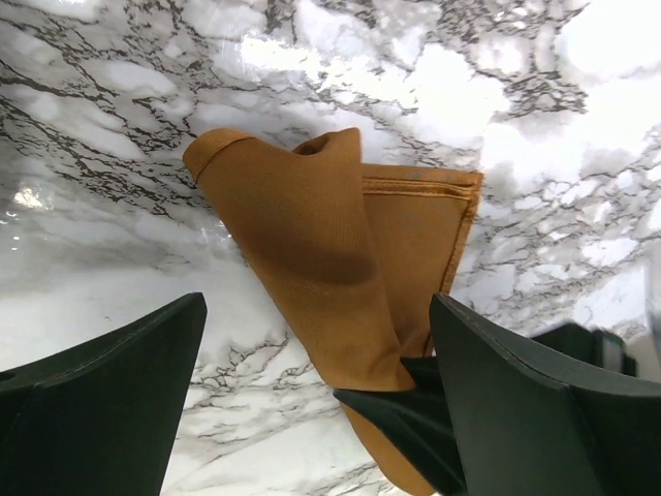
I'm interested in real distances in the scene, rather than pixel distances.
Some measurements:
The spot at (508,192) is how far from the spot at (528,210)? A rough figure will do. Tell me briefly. approx 1 inch
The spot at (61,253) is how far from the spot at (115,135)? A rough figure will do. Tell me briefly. approx 2 inches
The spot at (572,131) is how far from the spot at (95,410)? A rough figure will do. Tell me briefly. approx 11 inches
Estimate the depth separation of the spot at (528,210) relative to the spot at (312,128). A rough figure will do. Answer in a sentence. The spot at (528,210) sits 3 inches further back.
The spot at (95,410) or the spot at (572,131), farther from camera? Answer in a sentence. That would be the spot at (572,131).
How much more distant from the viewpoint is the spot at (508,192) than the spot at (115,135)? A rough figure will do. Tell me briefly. 4 inches farther.
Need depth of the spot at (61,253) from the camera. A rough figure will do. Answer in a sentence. It's roughly 6 inches from the lens.
